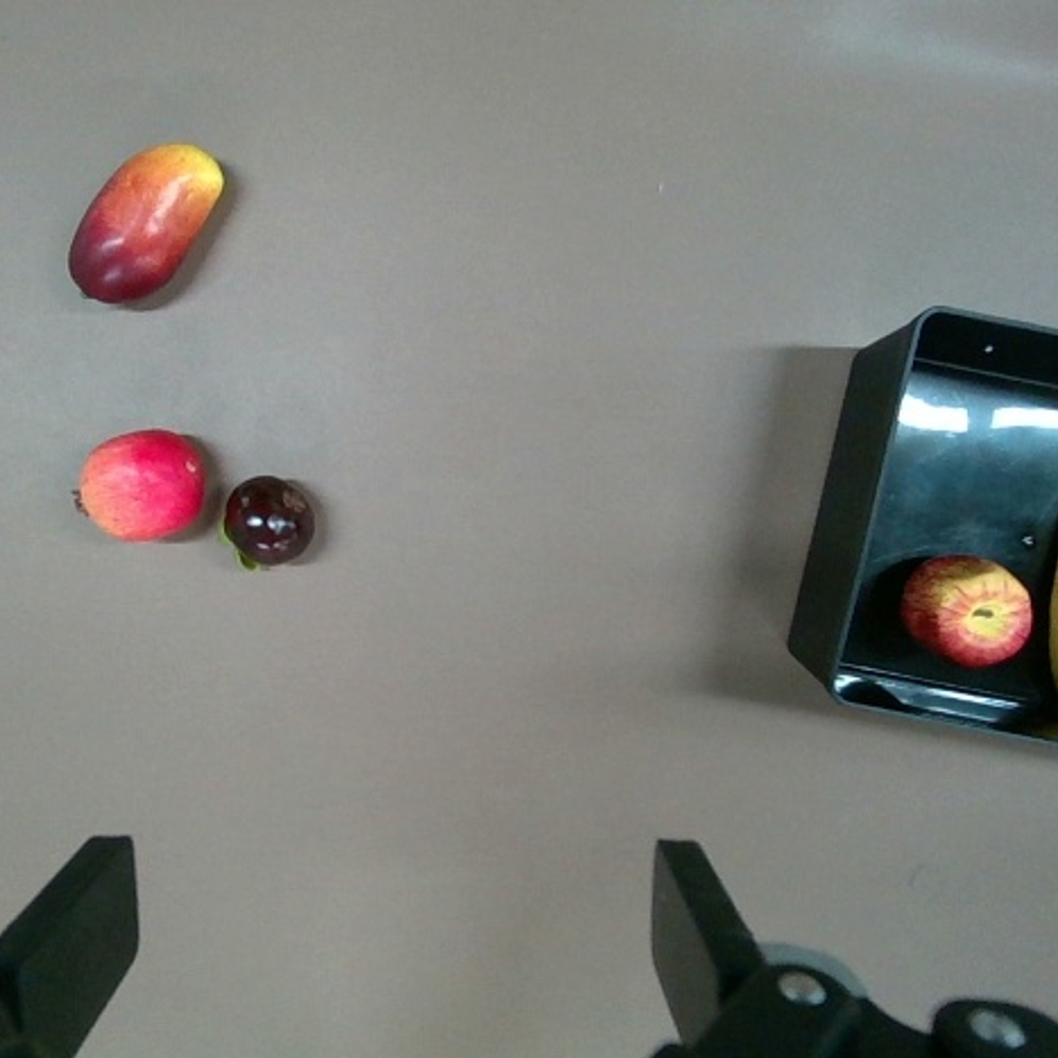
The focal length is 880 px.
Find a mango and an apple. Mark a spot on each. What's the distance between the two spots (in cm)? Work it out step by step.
Mango: at (141, 220), depth ≈ 55.7 cm
Apple: at (963, 606), depth ≈ 55.7 cm
Offset in the image plane ≈ 58.0 cm
Depth offset = 55.7 − 55.7 = 0.0 cm
Total distance = √(offset in the image plane² + depth offset²) = √(58.0² + 0.0²) = 58.0 cm
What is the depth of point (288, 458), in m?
0.623
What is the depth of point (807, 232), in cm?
59.9
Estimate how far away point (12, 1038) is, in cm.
8.9
